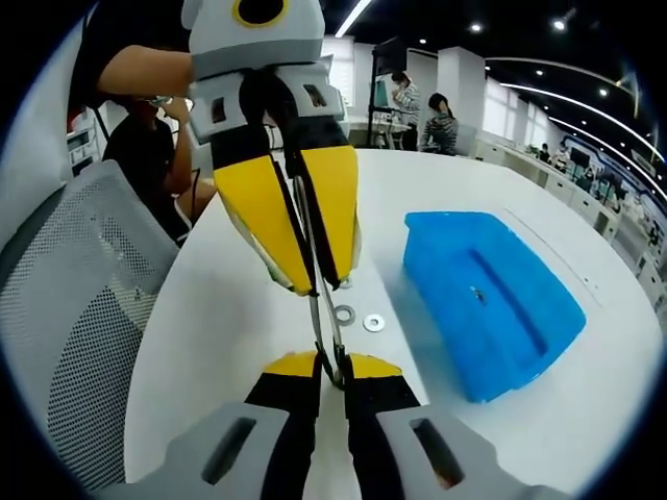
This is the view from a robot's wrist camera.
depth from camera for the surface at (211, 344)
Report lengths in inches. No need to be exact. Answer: The camera is 5 inches from the surface at (211, 344).
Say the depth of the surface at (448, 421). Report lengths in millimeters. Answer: The surface at (448, 421) sits about 45 millimeters away.
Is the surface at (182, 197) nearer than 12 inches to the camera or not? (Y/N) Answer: N.
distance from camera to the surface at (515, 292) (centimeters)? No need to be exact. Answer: Looks like 17 centimeters.
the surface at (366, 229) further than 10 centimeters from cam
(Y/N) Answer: Y.
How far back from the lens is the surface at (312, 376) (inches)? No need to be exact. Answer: 3 inches or so.
